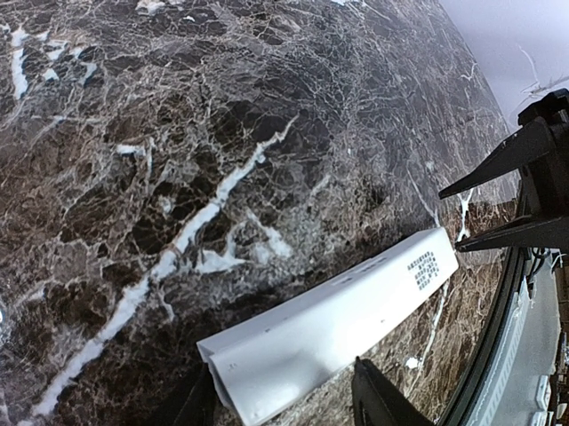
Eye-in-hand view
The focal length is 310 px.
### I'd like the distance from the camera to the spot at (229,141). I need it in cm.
13.0

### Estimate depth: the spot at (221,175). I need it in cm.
12.4

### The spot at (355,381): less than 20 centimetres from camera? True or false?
True

